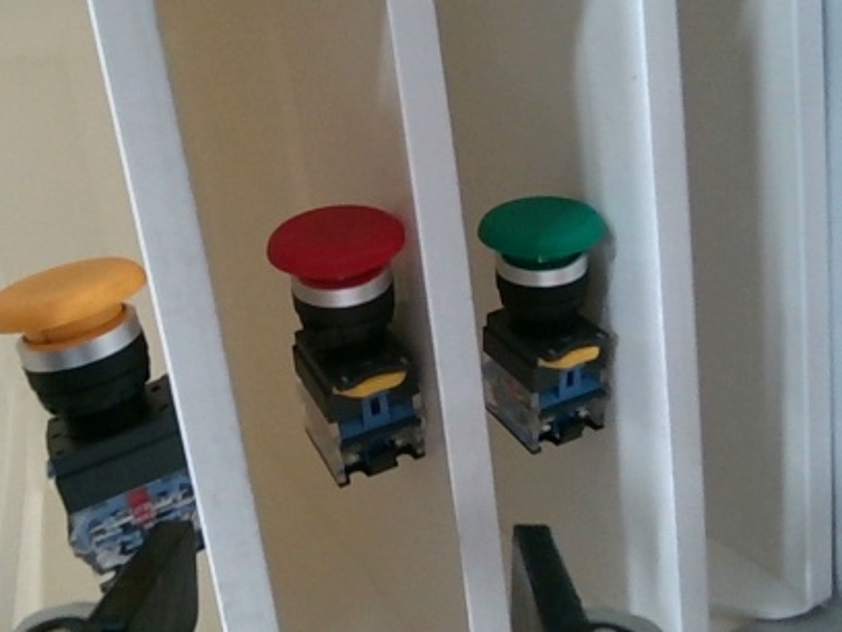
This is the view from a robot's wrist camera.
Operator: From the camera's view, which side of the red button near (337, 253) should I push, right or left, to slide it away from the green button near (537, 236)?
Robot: Right
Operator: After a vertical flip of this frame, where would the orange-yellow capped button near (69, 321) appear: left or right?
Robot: Left
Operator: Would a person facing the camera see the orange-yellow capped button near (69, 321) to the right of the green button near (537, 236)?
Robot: Yes
